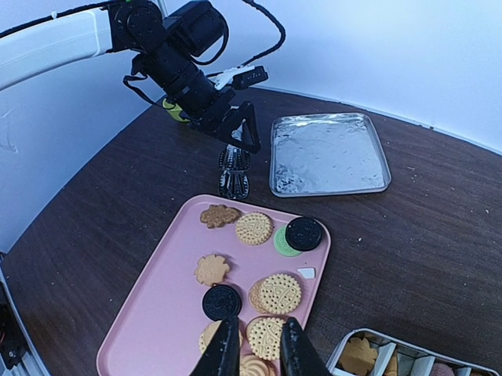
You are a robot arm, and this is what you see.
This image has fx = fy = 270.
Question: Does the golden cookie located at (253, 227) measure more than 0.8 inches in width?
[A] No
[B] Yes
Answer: B

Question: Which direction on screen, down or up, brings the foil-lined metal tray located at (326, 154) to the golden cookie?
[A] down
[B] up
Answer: A

